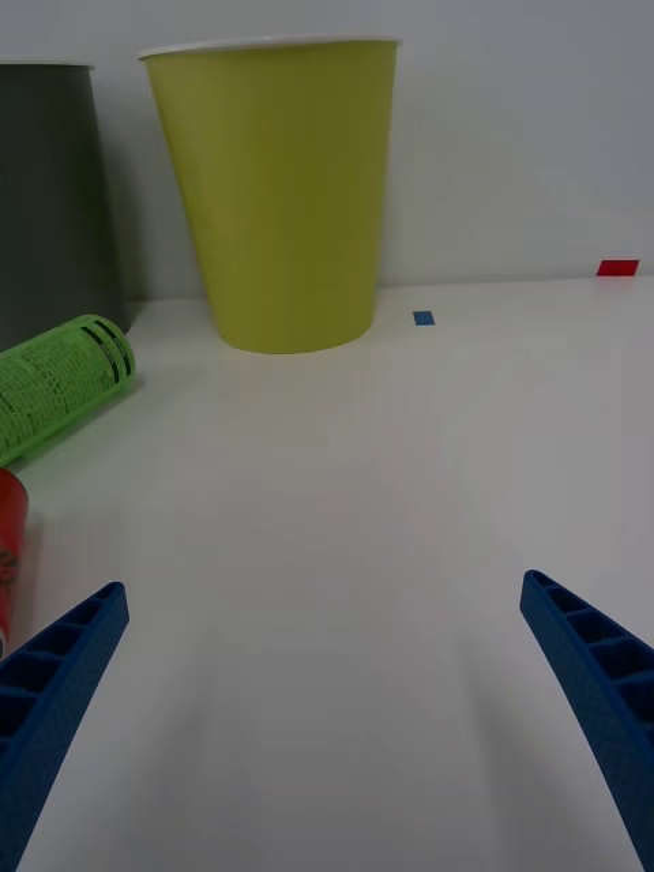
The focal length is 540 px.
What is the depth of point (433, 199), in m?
0.575
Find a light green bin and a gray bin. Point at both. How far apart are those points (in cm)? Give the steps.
Light green bin: at (278, 192), depth ≈ 40.1 cm
Gray bin: at (48, 192), depth ≈ 42.2 cm
Gap in the image plane ≈ 18.6 cm
Depth gap = 42.2 − 40.1 = 2.1 cm
Straight-line distance = √(gap in the image plane² + depth gap²) = √(18.6² + 2.1²) = 18.7 cm
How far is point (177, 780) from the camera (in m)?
0.189
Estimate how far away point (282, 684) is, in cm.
21.7
